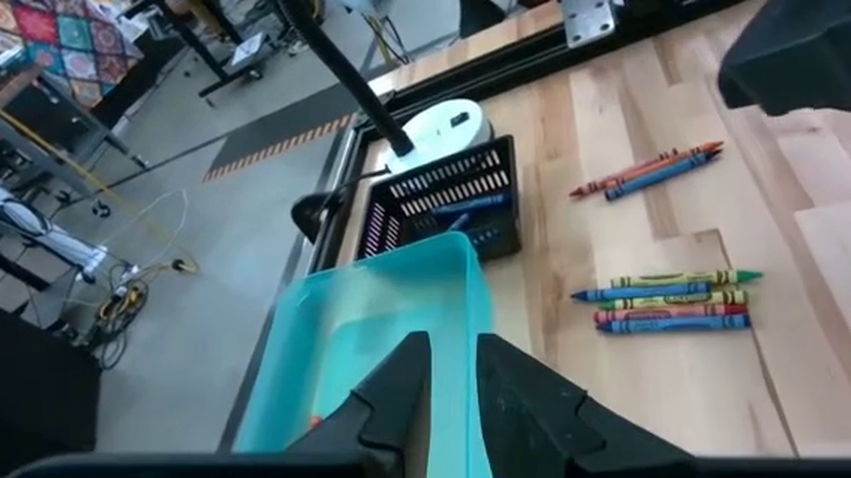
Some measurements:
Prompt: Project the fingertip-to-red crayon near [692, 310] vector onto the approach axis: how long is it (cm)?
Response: 19.2 centimetres

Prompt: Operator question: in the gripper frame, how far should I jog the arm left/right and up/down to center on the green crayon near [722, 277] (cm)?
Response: right: 19.5 centimetres, down: 5.9 centimetres

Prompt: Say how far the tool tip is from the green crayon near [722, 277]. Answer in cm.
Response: 28.7 centimetres

